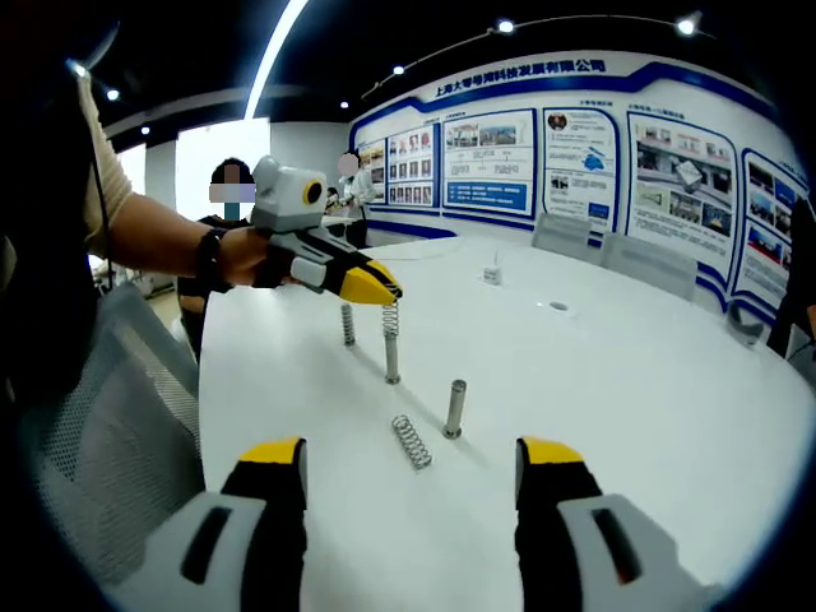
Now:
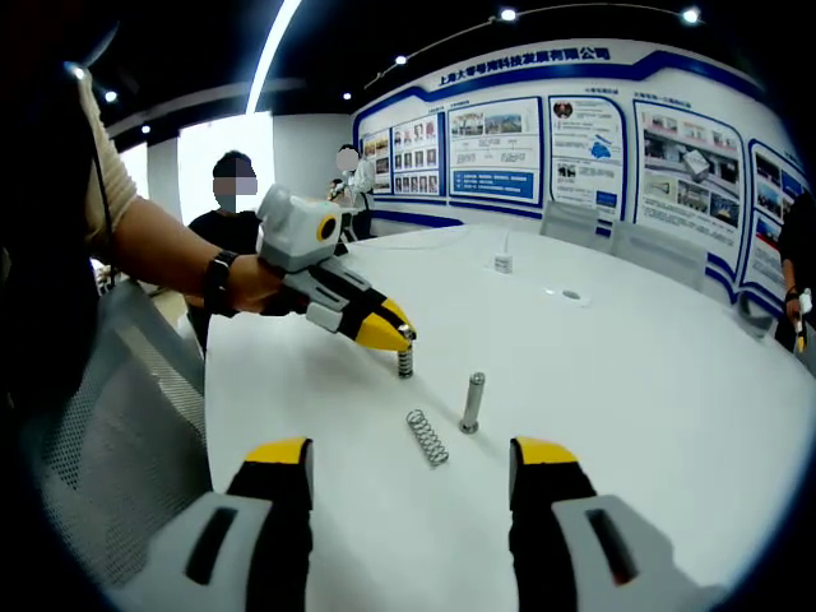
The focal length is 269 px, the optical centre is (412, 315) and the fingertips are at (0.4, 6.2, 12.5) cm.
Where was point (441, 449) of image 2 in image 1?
[424, 452]
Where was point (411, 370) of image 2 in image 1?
[398, 376]
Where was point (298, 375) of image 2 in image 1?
[290, 377]
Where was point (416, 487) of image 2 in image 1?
[401, 491]
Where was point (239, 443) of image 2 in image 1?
[232, 445]
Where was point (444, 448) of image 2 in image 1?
[427, 451]
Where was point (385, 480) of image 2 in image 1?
[372, 481]
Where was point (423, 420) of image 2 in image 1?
[408, 425]
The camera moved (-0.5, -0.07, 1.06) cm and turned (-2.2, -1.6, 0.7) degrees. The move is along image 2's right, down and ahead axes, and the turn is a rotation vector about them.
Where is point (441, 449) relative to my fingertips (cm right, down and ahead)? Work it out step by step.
In image 1: (424, 452)
Lens distortion: too large to triangulate
Depth by eye ≈ 18.5 cm
Right of the camera ≈ 2.2 cm
Down from the camera ≈ 10.1 cm
Offset = (right, down, depth) - fingertips = (2.2, 10.1, 18.5) - (0.4, 6.2, 12.5) = (1.8, 3.9, 6.0) cm
Between the fingers? no
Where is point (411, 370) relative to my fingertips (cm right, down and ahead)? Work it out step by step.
In image 1: (398, 376)
Lens distortion: small
With the camera's turn undone = (398, 376) rotated by (2.2, 1.6, -0.7) degrees = (406, 365)
Parallax in x = 406 - 411 = -5 px, too small to triangulate
Depth by eye ≈ 27.5 cm
Right of the camera = (x - centre x) * depth / focal length = (411 - 412) * 27.5 / 269 = -0.1 cm
Down from the camera = (y - centre y) * depth / focal length = (370 - 315) * 27.5 / 269 = 5.6 cm
Offset = (right, down, depth) - fingertips = (-0.1, 5.6, 27.5) - (0.4, 6.2, 12.5) = (-0.5, -0.6, 15.0) cm
Between the fingers? no
